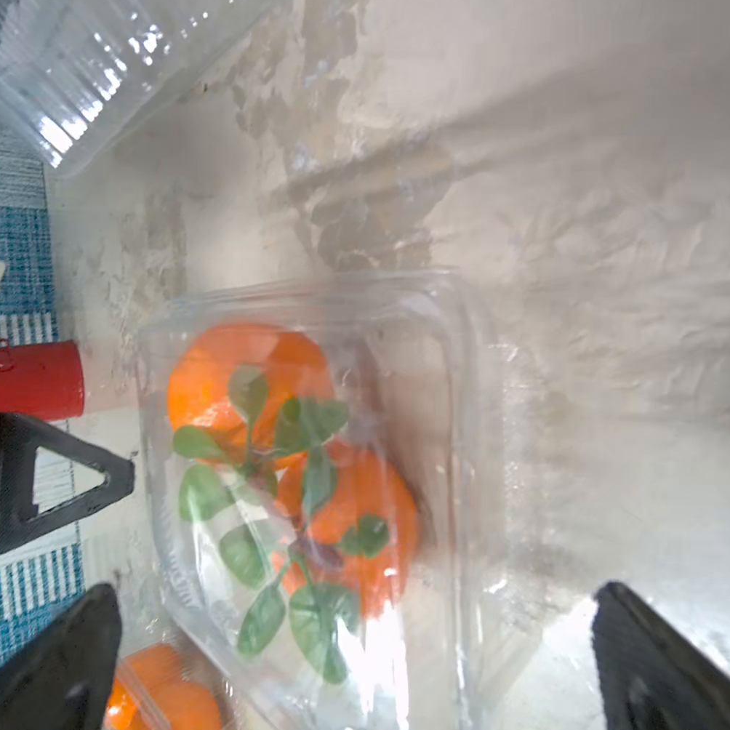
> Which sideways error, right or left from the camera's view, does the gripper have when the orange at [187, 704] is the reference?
right
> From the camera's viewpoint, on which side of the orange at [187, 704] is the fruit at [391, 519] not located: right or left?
left
